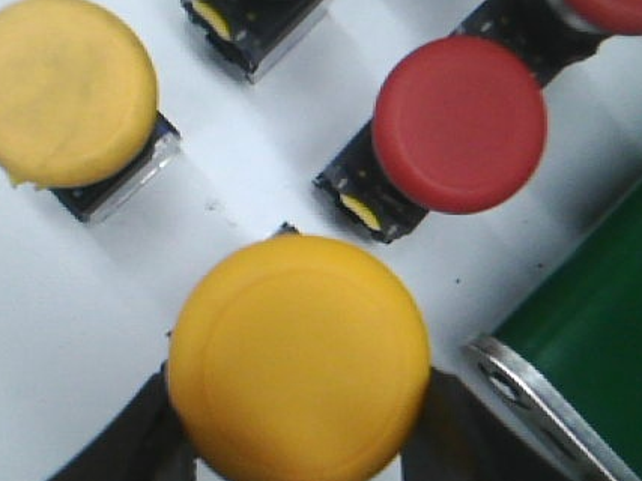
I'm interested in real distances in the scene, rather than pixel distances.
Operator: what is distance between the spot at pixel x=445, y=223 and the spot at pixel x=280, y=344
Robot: The direct distance between the spot at pixel x=445, y=223 and the spot at pixel x=280, y=344 works out to 0.136 m.
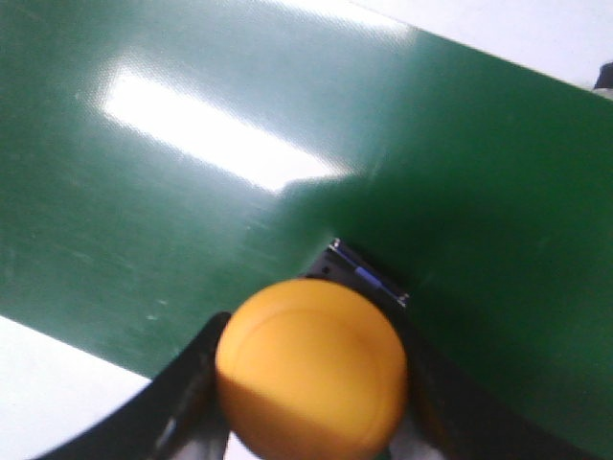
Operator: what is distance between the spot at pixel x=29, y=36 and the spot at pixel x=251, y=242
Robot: The direct distance between the spot at pixel x=29, y=36 and the spot at pixel x=251, y=242 works out to 0.108 m.
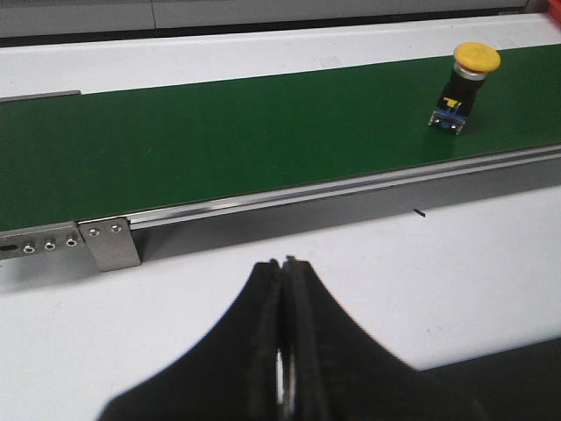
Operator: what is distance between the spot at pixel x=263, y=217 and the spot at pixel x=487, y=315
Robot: The direct distance between the spot at pixel x=263, y=217 and the spot at pixel x=487, y=315 works out to 0.215 m.
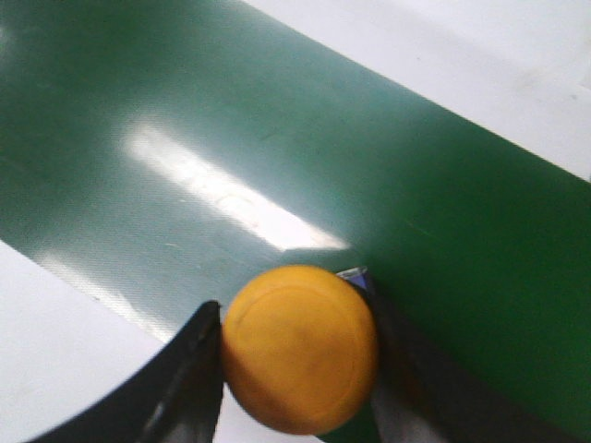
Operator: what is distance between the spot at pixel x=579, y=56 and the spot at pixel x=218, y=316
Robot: The direct distance between the spot at pixel x=579, y=56 and the spot at pixel x=218, y=316 works out to 0.279 m.
